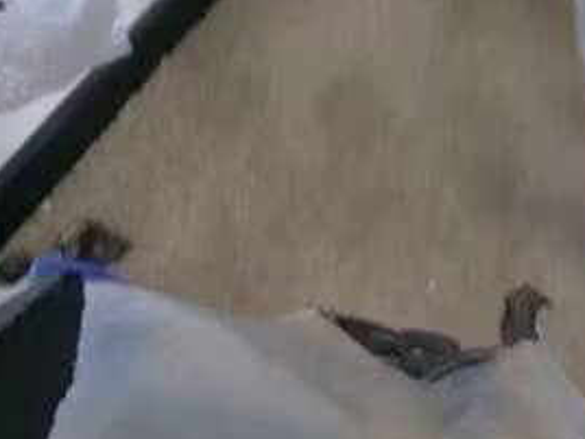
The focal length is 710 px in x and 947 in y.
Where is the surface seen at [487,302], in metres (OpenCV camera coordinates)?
(0.159, 0.051, 0.568)

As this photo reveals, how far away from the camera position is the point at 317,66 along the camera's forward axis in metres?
0.675

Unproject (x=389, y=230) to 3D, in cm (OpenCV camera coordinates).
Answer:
(8.3, 0.8, 59.8)

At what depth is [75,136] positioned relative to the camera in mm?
603

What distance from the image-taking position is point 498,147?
2.079 ft

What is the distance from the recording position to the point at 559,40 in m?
0.685

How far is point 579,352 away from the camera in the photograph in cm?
54.6

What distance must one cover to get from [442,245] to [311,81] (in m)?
0.172

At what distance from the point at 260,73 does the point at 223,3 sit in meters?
0.075

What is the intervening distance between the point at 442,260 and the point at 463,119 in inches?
4.61

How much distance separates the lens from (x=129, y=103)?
646 millimetres

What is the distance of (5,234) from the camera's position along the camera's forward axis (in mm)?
577

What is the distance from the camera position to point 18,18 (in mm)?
351

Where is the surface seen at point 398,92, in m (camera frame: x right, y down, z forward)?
(0.099, -0.086, 0.663)

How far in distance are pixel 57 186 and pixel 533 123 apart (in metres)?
0.420

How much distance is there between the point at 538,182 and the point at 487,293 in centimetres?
9.8

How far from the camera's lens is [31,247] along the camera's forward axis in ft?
1.905
